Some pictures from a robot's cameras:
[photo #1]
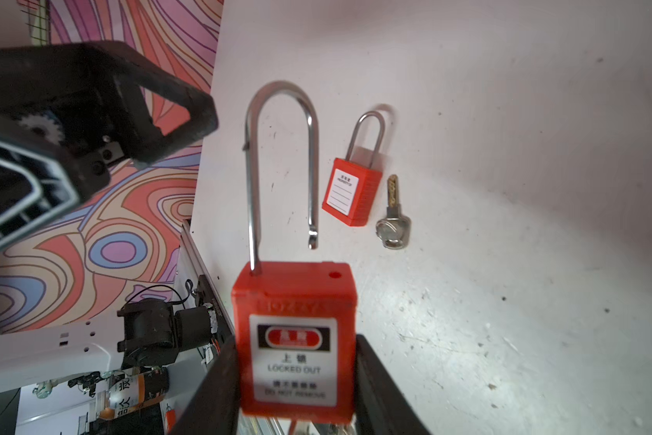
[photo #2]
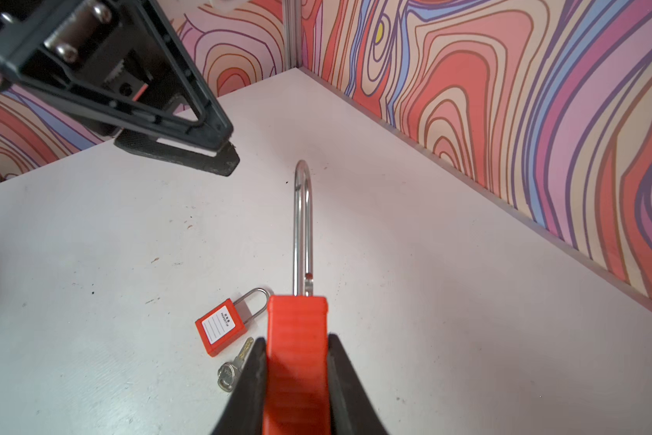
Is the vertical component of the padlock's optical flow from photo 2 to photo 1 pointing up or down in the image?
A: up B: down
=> A: up
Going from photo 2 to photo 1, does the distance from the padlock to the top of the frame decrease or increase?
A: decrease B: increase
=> A: decrease
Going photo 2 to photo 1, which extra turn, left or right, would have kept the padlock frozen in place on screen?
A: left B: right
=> B: right
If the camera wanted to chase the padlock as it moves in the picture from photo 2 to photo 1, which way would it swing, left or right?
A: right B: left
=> A: right
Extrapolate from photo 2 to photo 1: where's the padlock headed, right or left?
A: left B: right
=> B: right
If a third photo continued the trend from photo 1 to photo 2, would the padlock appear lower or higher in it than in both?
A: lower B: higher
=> A: lower
